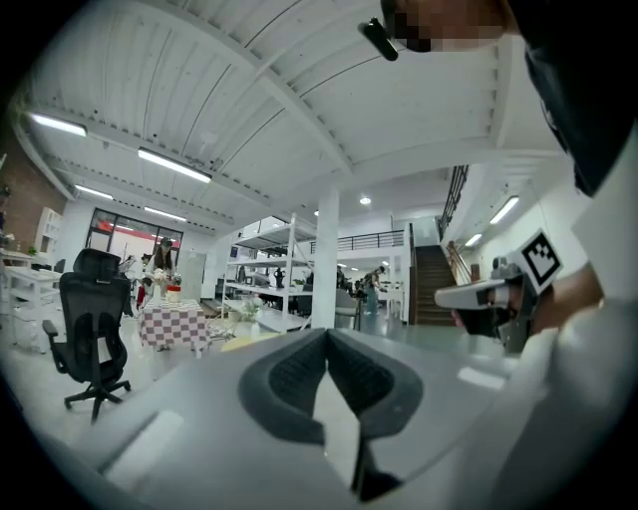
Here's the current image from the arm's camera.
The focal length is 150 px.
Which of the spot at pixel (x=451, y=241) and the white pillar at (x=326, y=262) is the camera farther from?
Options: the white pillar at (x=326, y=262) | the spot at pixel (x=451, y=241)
the spot at pixel (x=451, y=241)
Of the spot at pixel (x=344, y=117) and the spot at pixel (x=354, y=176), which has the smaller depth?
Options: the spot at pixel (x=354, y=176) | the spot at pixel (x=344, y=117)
the spot at pixel (x=344, y=117)
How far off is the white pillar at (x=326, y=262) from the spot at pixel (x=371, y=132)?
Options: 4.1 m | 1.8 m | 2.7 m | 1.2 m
1.8 m
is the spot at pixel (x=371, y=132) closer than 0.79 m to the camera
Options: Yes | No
No
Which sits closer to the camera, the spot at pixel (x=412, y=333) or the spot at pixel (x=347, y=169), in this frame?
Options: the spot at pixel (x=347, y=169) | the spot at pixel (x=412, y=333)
the spot at pixel (x=347, y=169)
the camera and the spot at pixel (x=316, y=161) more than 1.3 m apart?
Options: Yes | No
Yes
